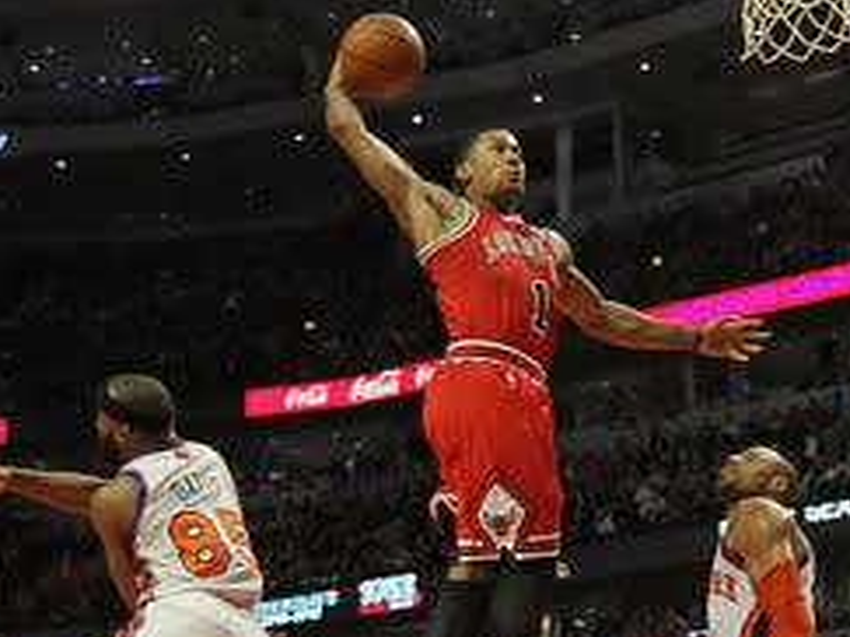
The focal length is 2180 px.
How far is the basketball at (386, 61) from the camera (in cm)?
667.0
